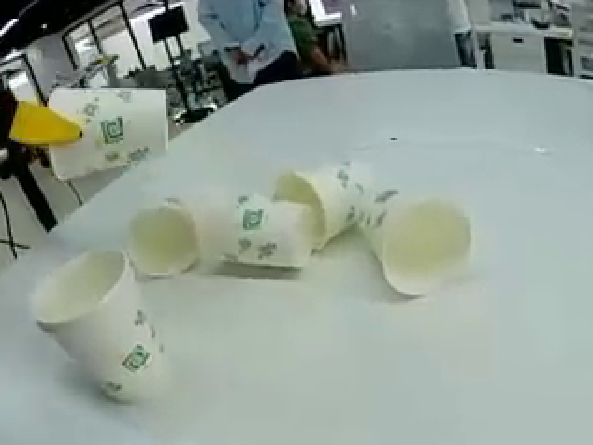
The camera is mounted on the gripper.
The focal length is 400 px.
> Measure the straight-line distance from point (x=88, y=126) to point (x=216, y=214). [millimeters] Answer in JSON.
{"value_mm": 132}
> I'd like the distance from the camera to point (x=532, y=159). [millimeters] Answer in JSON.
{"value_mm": 448}
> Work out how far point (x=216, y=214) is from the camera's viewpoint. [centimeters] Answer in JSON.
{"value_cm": 32.9}
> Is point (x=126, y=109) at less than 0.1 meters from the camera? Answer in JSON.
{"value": false}
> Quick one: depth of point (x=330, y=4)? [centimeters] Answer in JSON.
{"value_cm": 253.9}
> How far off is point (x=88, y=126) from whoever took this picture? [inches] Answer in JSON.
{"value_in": 9.3}
